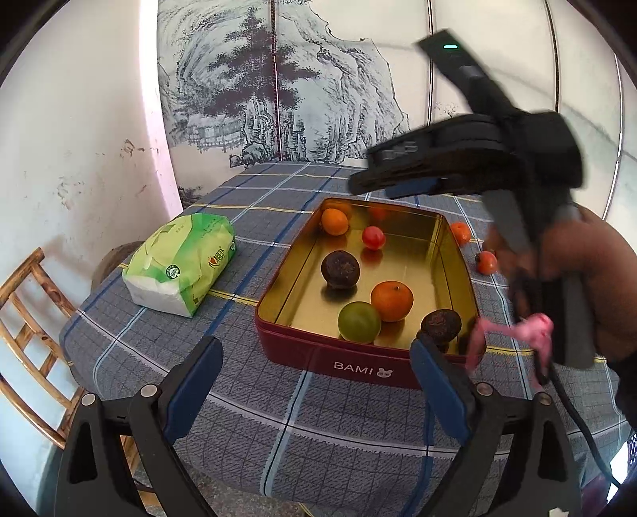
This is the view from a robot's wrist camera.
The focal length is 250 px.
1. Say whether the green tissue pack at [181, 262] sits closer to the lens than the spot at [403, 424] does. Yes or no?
no
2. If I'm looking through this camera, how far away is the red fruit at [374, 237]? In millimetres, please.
It's 301 mm away.
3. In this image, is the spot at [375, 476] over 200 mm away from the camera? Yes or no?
no
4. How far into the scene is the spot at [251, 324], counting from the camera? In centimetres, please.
The depth is 22.6 cm.
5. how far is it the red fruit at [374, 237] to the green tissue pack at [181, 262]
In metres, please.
Straight line: 0.228 m.
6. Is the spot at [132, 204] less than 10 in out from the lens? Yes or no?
no
